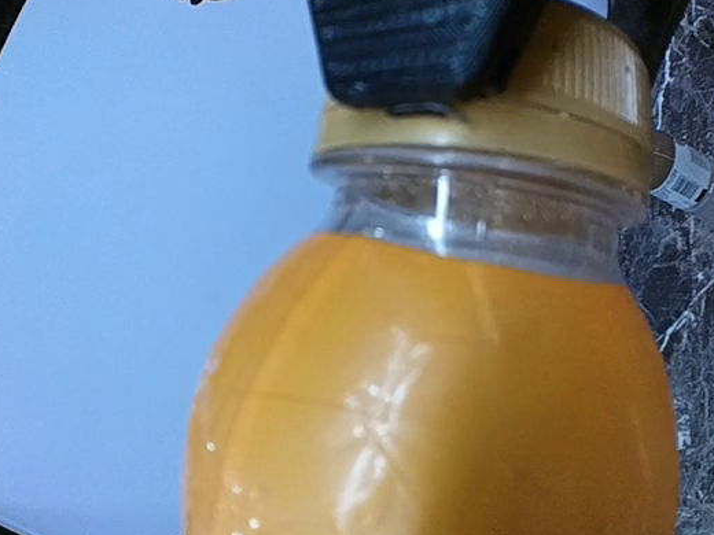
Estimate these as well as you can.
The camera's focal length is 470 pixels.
In this image, is point (689, 416) over 0.6 m away from the camera?
A: No
B: Yes
Answer: A
In this image, is point (291, 147) over 1 m away from the camera?
A: Yes
B: No
Answer: B
In this image, is point (584, 432) over 0.03 m away from the camera?
A: No
B: Yes
Answer: B
